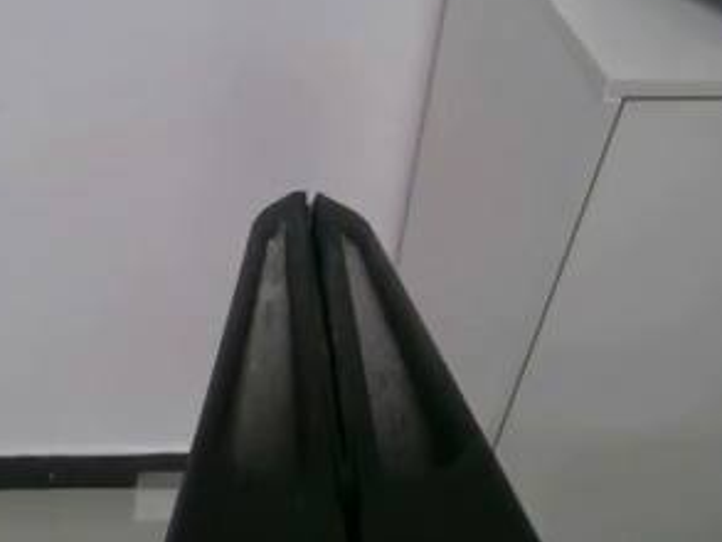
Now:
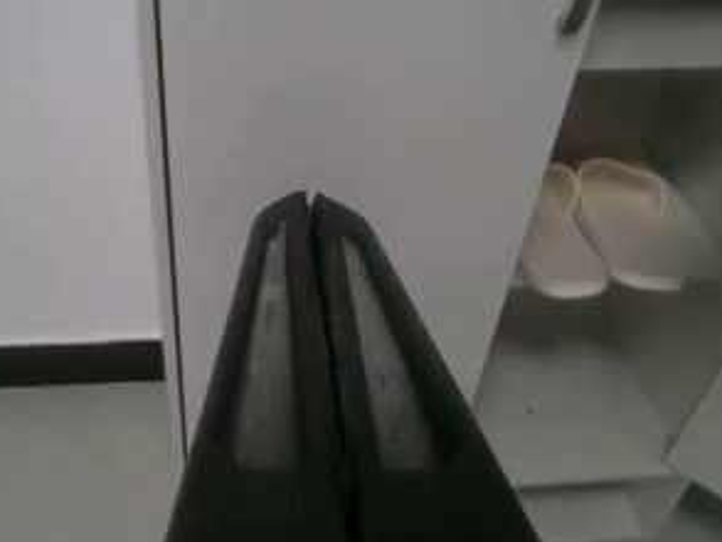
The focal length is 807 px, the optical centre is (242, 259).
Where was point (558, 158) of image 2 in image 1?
out of view
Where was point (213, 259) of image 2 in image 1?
[542, 483]
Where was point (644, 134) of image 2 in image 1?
out of view
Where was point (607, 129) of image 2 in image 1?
out of view
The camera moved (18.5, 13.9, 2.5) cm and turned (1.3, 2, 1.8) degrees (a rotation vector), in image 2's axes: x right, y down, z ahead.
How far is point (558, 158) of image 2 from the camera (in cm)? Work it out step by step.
Match in image 1: out of view, so can't triangulate
Depth by eye ≈ 67.2 cm
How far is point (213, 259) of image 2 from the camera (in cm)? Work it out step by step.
Match in image 1: (542, 483)
Lens distortion: small
Without the rotation = (542, 483) rotated by (-1.3, -2, -1.8) degrees = (519, 491)
Parallax in x = 519 - 213 = 306 px
Pixels from centre = 519 - 242 = 277 px
Depth = (focal length · move right - pixels from centre · move ahead) / parallax = (807 · 18.5 - 277 · 2.5) / 306 = (14929.5 - 692.5) / 306 = 14237 / 306 = 46.5 cm
